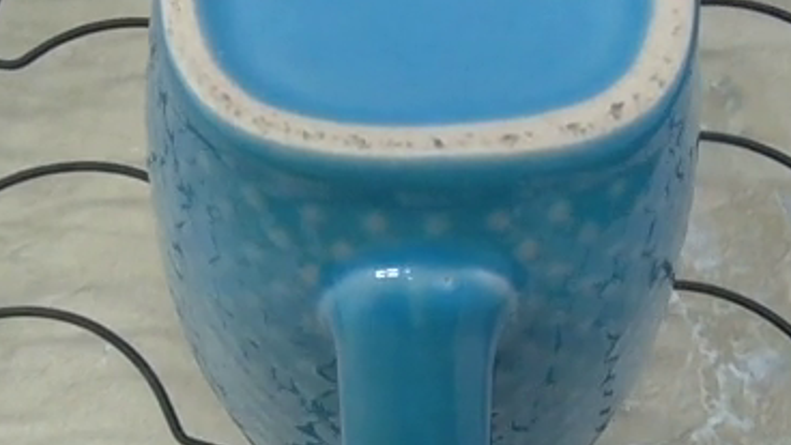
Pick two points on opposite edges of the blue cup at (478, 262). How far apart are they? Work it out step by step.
True size ≈ 5.5 cm
Endpoints: (166, 262), (673, 262)
Apparent size = 673 − 166 = 507 px
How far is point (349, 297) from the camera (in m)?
0.082
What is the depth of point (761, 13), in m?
0.229
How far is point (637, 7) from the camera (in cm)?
8.5
